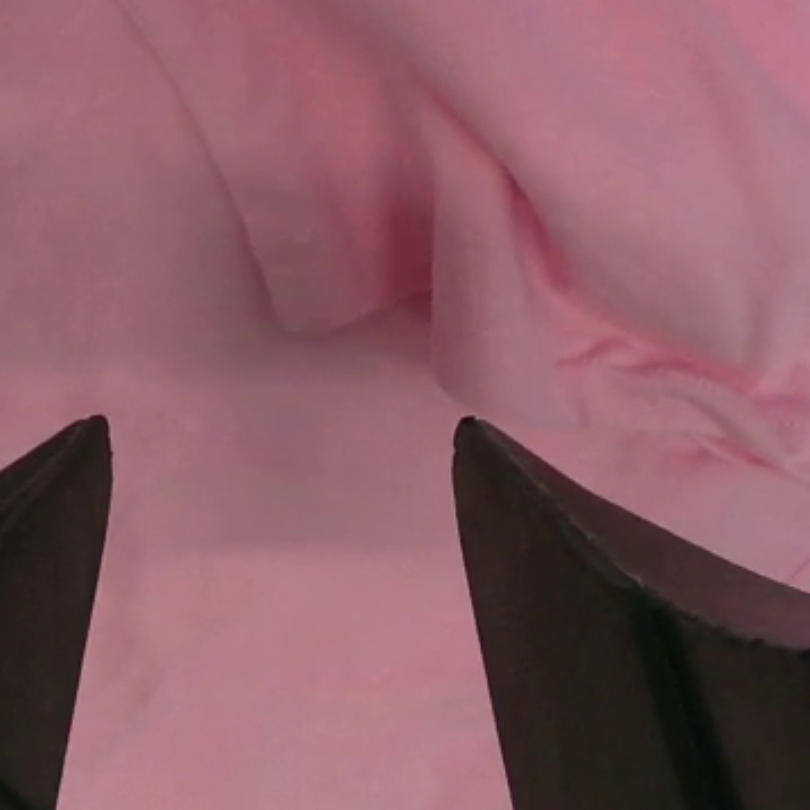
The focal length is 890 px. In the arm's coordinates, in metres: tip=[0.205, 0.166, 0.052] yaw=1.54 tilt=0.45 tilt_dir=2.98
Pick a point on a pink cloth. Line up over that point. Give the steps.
Pink cloth: at (283, 125)
Spot straight below the gripper: (268, 332)
Gap right in the image ≈ 0.004 m
Gap up in the image ≈ 0.045 m
Image right, in the arm's axes = (cos(yaw), sin(yaw)) = (cos(1.54), sin(1.54)) = (0.031, 1.000)
Image up, in the arm's axes = (-sin(yaw), cos(yaw)) = (-1.000, 0.031)
Move = gap right * image right + gap up * image up = 0.004 * (0.031, 1.000) + 0.045 * (-1.000, 0.031) = (-0.045, 0.005) m
New position = tip + move = (0.205, 0.166) + (-0.045, 0.005) = (0.160, 0.171) m
Distance to move = sqrt((-0.045)^2 + 0.005^2) = 0.045 m
Lined up before moving (within 0.02 m)? 0.045 >= 0.02, so no
